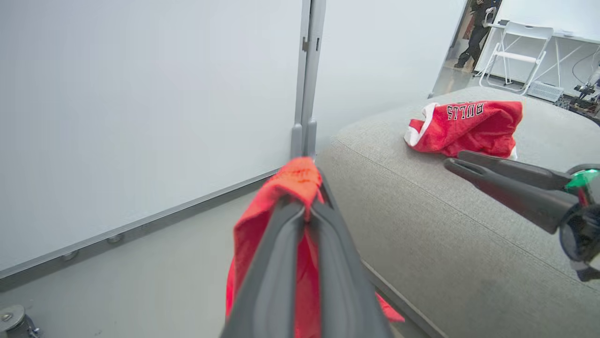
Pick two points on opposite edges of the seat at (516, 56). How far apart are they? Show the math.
Physical span ≈ 57.3 cm
Edges: (495, 46), (538, 68)
Span in pixels = √((538 - 495)² + (68 - 46)²) = 48 px
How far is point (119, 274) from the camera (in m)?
0.494
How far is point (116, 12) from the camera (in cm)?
35.4
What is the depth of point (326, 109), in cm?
80.4
